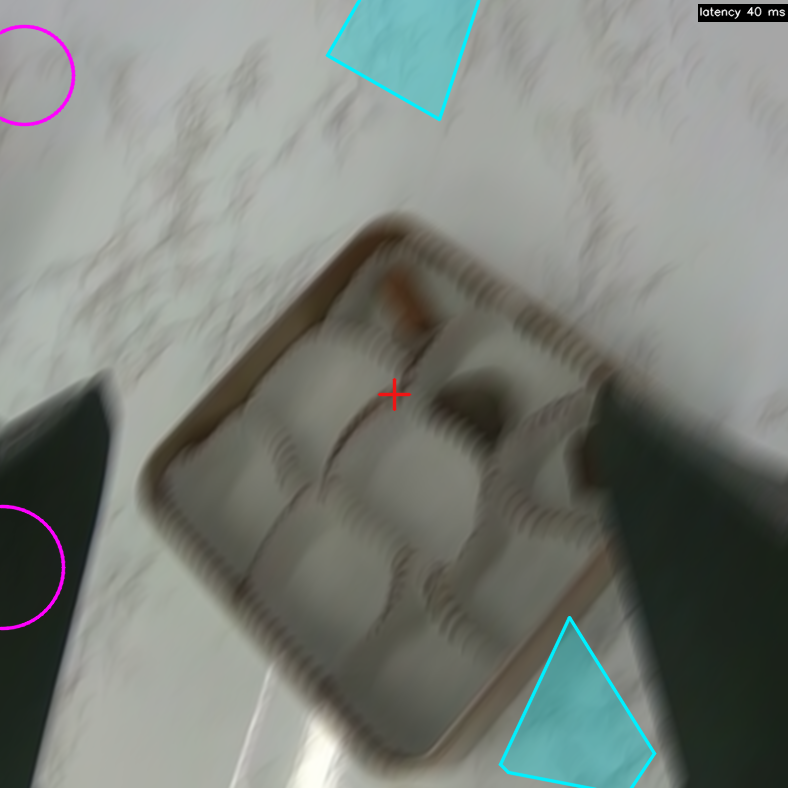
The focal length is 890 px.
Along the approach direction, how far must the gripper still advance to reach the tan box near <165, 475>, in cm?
approx. 12.6cm

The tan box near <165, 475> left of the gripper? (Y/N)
Y

